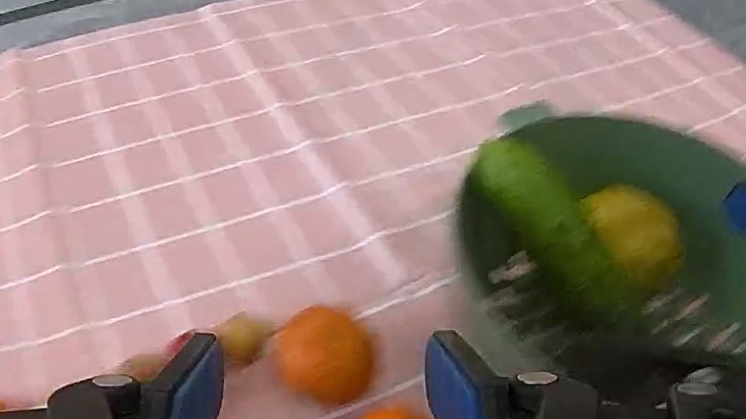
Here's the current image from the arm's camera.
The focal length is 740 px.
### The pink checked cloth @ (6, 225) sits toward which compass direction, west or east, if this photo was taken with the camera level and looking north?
west

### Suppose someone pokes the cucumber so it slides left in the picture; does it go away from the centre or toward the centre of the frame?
toward the centre

